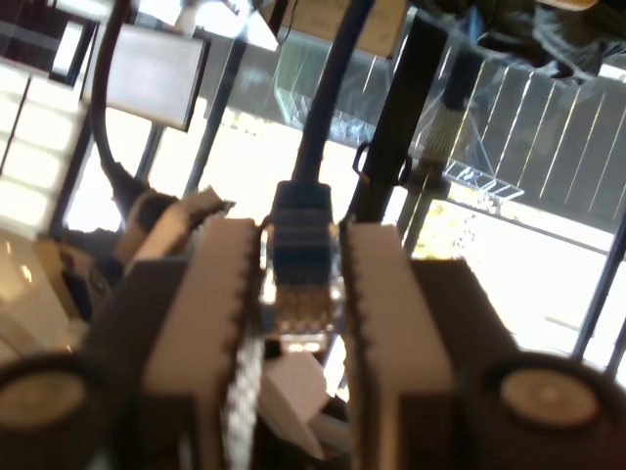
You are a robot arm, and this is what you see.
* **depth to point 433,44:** 7.7 ft
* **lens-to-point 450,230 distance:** 8.7 ft
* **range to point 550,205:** 8.4 ft
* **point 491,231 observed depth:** 8.6 ft
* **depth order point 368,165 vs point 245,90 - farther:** Point 245,90
